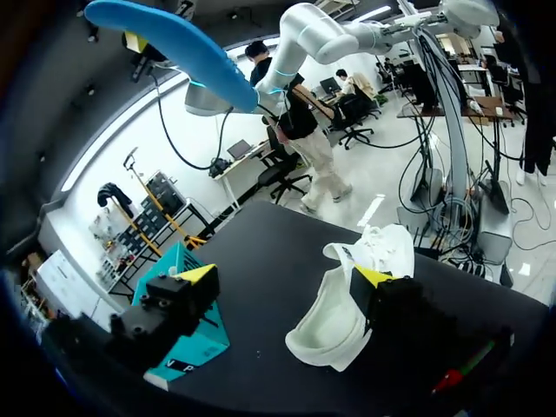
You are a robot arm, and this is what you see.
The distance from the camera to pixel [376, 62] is 404.0 centimetres.
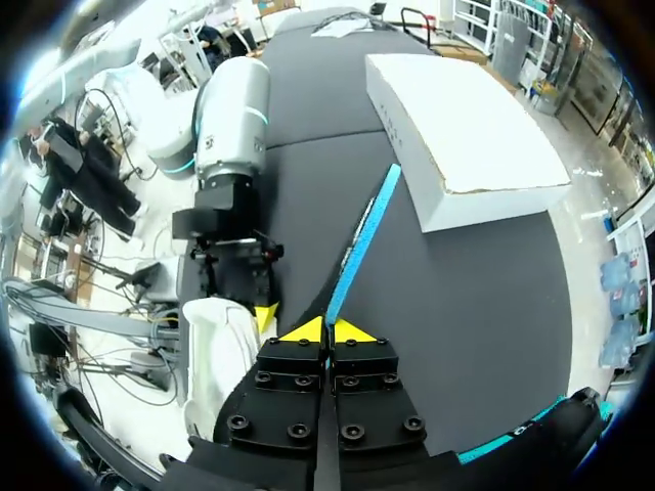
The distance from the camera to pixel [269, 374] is 6.8 centimetres.
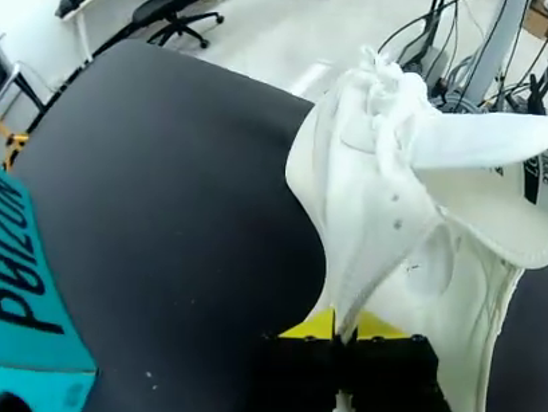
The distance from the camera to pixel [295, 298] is 23.4 centimetres.
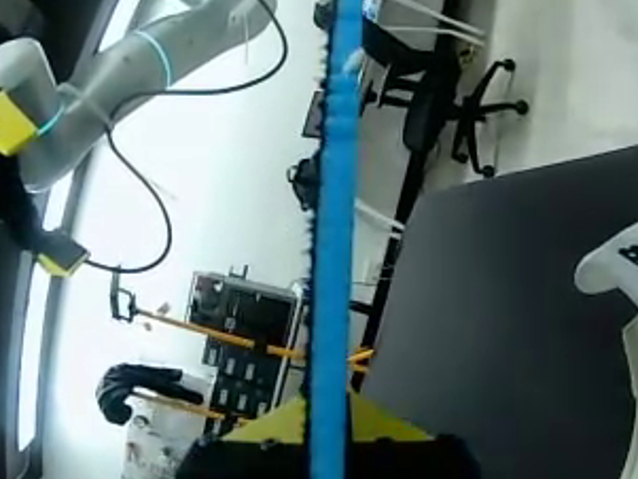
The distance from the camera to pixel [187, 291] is 316.4 centimetres.
